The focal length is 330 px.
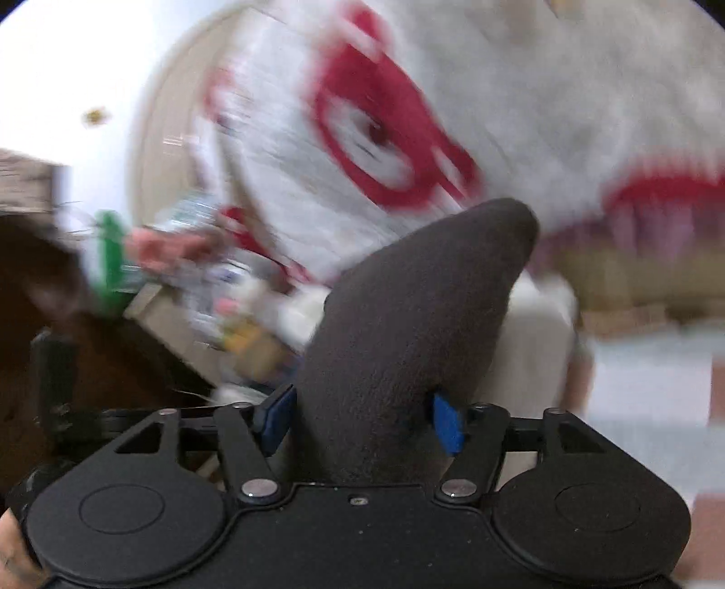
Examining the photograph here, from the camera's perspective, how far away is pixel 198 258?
592 millimetres

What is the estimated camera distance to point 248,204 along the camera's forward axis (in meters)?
0.63

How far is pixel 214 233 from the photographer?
623mm

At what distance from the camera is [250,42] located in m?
0.39

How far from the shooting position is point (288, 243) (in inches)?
23.27

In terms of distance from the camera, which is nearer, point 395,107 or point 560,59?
point 560,59

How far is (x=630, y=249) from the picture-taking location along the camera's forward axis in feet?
0.80

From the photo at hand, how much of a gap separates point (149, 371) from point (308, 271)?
379mm

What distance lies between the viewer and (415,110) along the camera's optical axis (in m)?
0.30

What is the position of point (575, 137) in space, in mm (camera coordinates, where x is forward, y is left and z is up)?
(214, -183, 148)

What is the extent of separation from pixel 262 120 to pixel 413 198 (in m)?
0.29

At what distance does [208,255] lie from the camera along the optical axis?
611 mm

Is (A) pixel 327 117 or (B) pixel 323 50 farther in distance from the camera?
(A) pixel 327 117

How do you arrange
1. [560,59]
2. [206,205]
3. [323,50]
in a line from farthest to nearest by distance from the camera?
1. [206,205]
2. [323,50]
3. [560,59]

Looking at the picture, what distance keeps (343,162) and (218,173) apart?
320 millimetres

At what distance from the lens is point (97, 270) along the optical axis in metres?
0.54

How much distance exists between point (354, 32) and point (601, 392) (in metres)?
0.45

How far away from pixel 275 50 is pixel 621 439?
615 millimetres

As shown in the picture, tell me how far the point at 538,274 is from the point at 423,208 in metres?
0.17

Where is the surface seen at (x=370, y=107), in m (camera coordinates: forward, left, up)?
(0.334, -0.013, 0.233)

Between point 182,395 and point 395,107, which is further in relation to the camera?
point 182,395

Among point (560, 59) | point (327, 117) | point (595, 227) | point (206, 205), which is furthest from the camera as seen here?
point (206, 205)

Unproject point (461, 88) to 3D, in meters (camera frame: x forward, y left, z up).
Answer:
(0.248, -0.093, 0.204)
